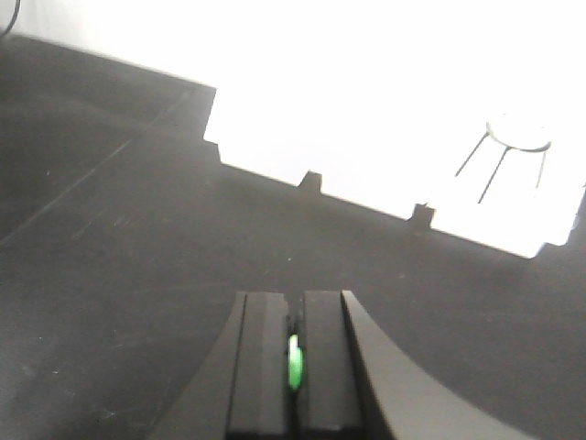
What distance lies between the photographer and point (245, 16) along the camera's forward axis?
0.754m

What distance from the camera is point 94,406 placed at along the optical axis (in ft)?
1.307

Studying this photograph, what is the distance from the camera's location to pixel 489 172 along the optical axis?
1.937 feet

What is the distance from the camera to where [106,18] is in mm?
863

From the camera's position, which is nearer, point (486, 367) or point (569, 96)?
point (486, 367)

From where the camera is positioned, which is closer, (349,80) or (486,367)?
(486,367)

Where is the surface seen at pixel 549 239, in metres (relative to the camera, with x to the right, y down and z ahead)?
(0.295, 0.039, 0.522)

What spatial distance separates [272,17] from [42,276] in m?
0.511

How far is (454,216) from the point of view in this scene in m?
0.565

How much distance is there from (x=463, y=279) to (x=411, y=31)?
0.366 m

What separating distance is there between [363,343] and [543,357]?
0.470 m

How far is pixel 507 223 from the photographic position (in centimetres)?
53.5

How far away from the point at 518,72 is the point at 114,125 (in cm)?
61.6

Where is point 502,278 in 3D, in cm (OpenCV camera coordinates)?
(25.3, 8.7, 54.9)

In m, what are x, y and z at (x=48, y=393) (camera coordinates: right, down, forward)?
(-0.215, 0.166, 0.404)

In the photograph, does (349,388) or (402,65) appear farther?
(402,65)

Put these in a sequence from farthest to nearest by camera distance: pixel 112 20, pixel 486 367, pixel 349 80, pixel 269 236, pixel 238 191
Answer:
pixel 112 20, pixel 349 80, pixel 238 191, pixel 269 236, pixel 486 367

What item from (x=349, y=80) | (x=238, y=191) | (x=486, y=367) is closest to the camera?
(x=486, y=367)

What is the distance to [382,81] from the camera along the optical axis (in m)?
0.716

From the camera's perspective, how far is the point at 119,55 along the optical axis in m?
0.903

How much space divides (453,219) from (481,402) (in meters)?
0.222

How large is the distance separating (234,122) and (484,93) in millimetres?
373

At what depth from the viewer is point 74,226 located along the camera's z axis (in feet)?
1.828
